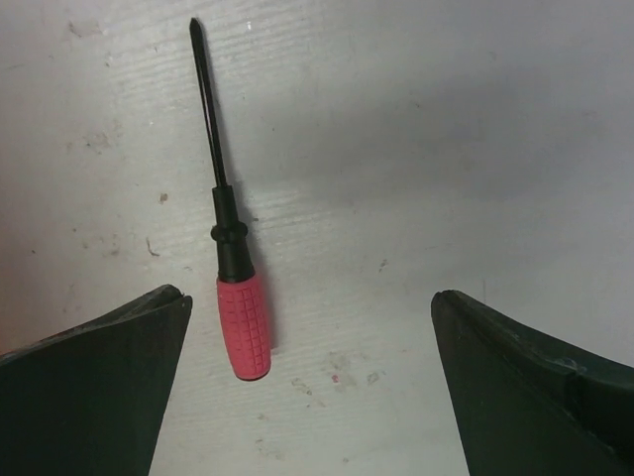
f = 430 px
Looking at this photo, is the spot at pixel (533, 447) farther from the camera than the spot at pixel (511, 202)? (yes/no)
No.
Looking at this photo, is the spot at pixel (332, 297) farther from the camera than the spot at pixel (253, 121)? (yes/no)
Yes.
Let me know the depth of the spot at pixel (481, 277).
About 8.0 inches from the camera.
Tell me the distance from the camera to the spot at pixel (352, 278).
8.1 inches or so.
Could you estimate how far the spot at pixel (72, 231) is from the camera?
Roughly 8.0 inches from the viewpoint.
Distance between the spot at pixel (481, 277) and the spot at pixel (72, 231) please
About 7.7 inches, straight-line.
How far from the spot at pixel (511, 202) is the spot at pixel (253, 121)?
Estimated: 4.5 inches.
